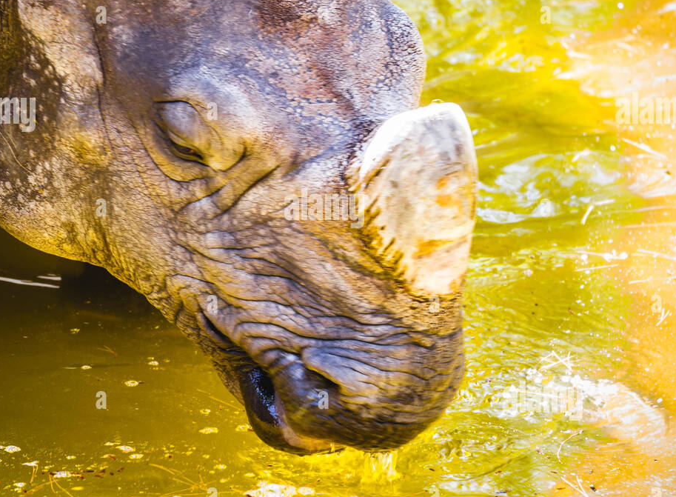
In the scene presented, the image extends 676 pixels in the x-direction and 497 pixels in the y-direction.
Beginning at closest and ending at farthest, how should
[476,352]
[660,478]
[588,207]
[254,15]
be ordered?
[254,15] → [660,478] → [476,352] → [588,207]

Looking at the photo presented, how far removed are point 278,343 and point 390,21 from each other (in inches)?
37.7

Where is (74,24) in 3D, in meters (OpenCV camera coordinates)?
(-0.75, -0.64, 2.87)

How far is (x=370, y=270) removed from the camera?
2.57 m

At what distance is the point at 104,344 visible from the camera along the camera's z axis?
398cm

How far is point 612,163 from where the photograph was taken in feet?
17.4

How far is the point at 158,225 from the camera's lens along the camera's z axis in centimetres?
294

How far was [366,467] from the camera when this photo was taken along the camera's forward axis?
325 cm

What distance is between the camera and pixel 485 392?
3677 mm

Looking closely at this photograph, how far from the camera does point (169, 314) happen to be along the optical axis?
121 inches

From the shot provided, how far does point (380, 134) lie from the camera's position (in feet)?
8.04

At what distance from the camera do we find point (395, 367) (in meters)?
2.58

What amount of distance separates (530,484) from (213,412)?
1.11 meters

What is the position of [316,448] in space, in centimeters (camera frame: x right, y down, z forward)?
(-6, 55, 279)

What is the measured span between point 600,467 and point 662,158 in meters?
2.47

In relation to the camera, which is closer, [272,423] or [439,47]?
[272,423]

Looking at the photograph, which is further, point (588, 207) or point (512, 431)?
point (588, 207)

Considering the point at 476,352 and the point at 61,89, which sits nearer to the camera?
the point at 61,89

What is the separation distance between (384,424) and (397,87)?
0.91 meters

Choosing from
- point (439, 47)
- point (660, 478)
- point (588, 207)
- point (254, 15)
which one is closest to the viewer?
point (254, 15)

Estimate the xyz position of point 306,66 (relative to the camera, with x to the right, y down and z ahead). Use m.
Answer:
(-0.09, -0.49, 2.70)

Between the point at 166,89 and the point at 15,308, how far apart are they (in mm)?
1821

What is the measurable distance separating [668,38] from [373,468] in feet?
14.4
